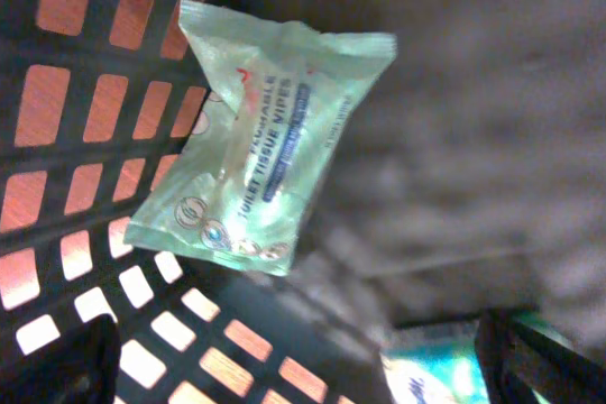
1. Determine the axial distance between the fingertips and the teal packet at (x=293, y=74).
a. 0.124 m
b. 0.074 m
b.
